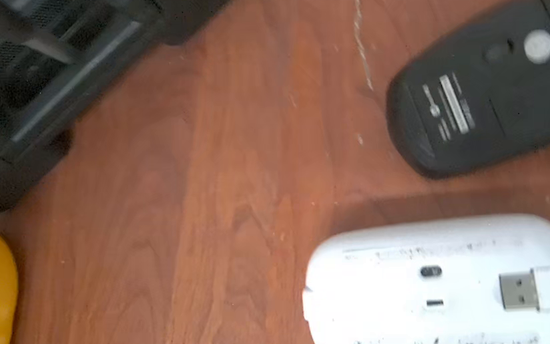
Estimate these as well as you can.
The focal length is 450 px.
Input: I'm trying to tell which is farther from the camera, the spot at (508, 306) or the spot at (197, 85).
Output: spot at (197, 85)
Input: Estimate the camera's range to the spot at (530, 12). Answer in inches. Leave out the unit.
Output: 7.0
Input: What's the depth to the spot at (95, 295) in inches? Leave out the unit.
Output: 11.1
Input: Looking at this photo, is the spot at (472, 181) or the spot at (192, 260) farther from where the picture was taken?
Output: spot at (192, 260)
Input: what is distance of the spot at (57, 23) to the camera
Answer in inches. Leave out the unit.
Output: 9.9
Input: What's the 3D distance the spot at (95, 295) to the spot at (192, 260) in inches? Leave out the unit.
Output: 2.7
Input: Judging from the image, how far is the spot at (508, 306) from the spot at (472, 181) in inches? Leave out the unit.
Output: 2.3
